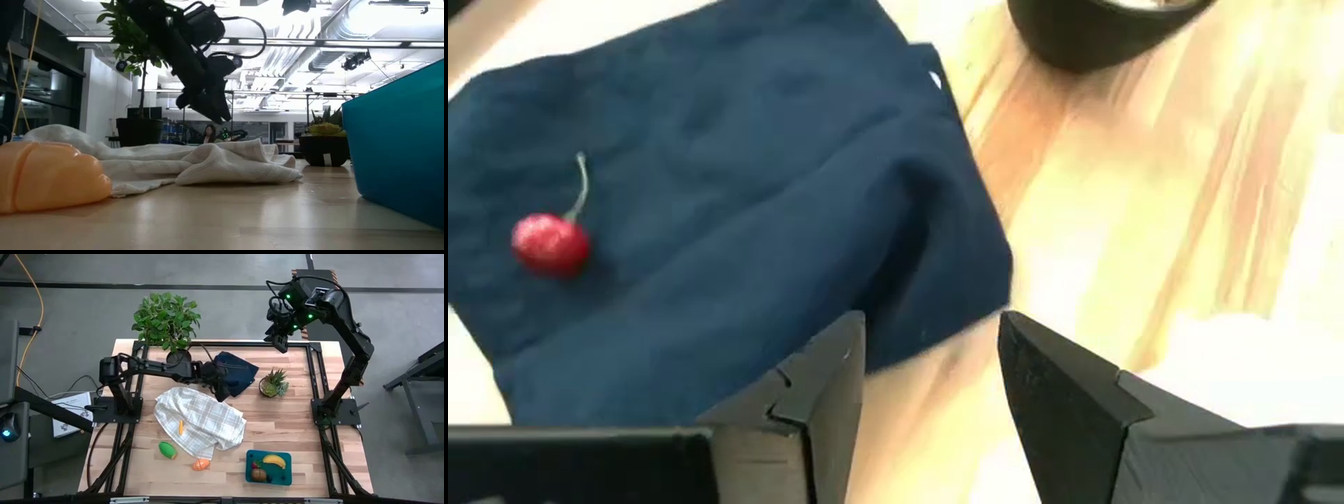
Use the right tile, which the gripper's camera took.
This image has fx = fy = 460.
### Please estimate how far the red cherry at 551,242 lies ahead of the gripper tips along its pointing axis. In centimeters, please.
6.4

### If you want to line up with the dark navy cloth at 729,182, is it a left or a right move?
left

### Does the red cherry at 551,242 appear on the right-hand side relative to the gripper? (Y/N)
N

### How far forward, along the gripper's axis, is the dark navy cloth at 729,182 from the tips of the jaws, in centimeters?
9.3

